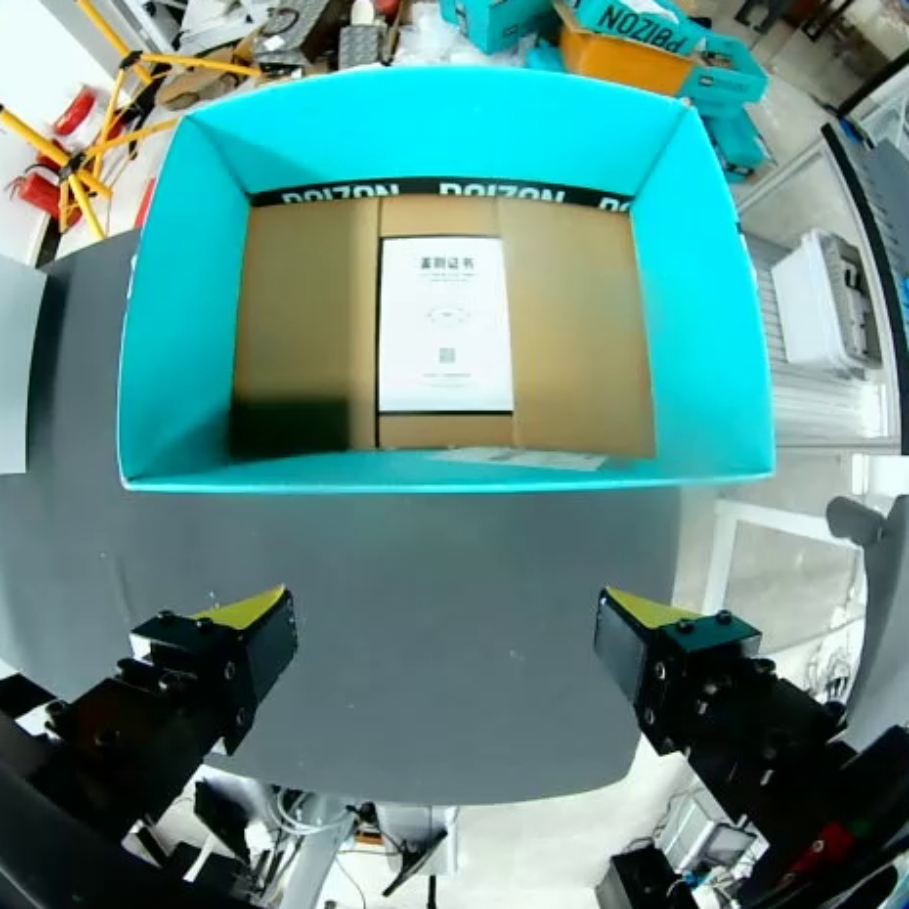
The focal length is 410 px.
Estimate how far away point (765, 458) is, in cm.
20.7
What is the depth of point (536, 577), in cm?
35.2
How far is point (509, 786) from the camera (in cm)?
35.5
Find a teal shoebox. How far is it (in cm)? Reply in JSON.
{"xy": [476, 129], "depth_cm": 25.4}
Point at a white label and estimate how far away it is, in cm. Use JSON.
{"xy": [444, 358], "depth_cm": 34.5}
